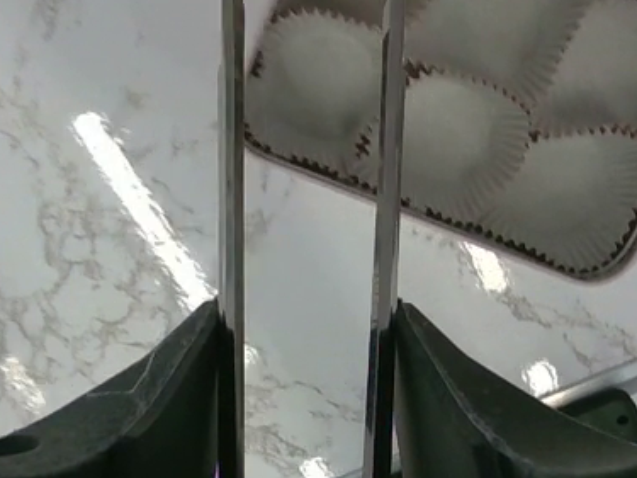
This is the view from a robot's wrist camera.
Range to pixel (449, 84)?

274 mm.

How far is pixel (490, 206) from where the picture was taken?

303 mm.

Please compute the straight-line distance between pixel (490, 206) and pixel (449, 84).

62 mm.

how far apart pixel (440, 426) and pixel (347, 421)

298 mm.

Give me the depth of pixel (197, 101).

310 mm.

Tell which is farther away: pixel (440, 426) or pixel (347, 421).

Pixel (347, 421).

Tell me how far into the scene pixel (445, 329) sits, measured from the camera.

354 mm.

